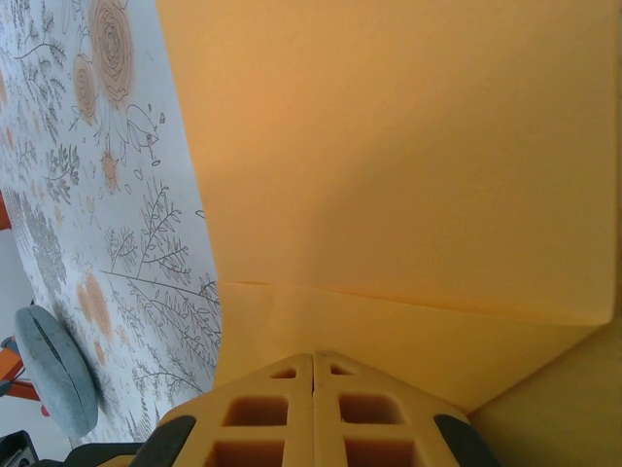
Which is the far one, pixel x=67, y=248 or pixel x=214, y=402?
Answer: Pixel x=67, y=248
Find the distance between pixel x=90, y=212 and the camera. Round it. Don't use digits.
Answer: Twenty-one centimetres
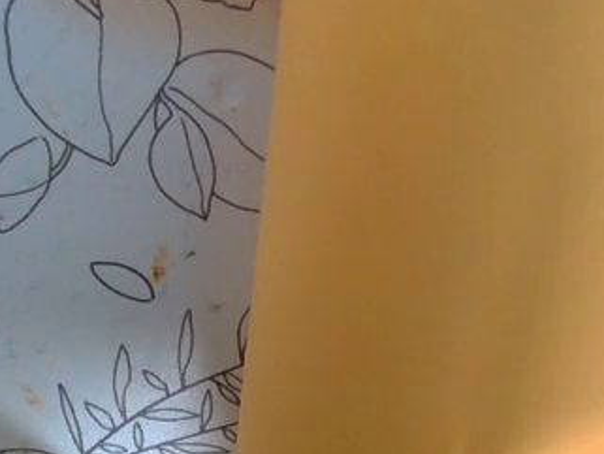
Which is the far one, pixel x=224, y=404 or pixel x=151, y=21?
Answer: Pixel x=224, y=404
Find the distance between pixel x=448, y=25 and the camera. Round it. Don't use digits.
Answer: Seven centimetres
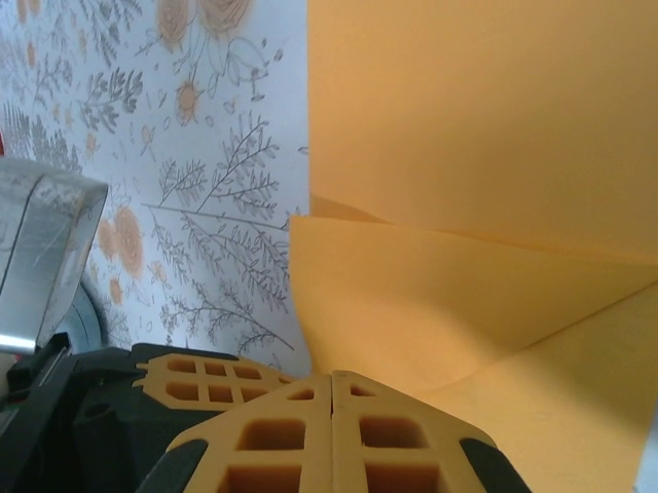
Which is the far one, pixel x=231, y=193 or pixel x=588, y=202?
Answer: Pixel x=231, y=193
Find the distance between pixel x=28, y=377 and the camera. Round it. Don't use digits.
Answer: Thirteen centimetres
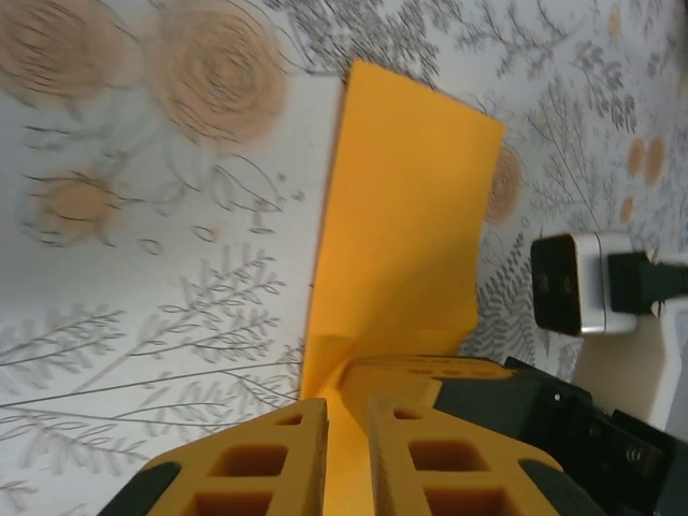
Which is the far one, pixel x=65, y=178 or pixel x=522, y=267?
Answer: Pixel x=522, y=267
Find the distance between pixel x=664, y=402 and the camera. Round it. Don't use digits.
Answer: Fourteen centimetres
